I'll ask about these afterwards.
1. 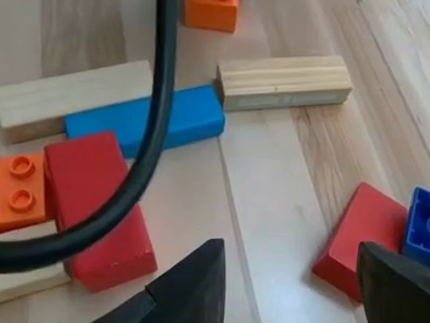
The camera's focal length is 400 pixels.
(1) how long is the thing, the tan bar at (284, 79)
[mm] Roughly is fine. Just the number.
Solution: 76
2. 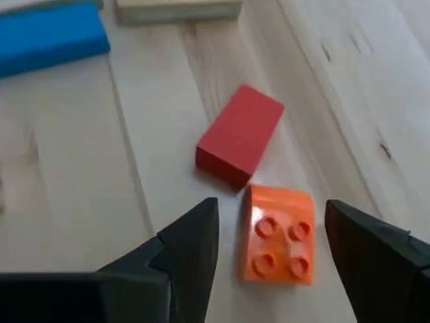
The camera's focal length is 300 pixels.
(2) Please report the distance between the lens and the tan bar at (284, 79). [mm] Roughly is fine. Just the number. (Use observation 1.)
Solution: 220
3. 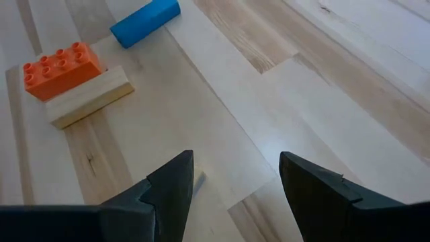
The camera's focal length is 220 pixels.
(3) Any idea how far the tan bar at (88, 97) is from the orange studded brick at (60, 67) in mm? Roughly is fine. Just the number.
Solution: 44
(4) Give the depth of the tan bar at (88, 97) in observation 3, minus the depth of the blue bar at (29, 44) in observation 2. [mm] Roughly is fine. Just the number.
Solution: 40
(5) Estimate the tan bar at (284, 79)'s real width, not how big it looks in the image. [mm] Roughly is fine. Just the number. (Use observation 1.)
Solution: 28
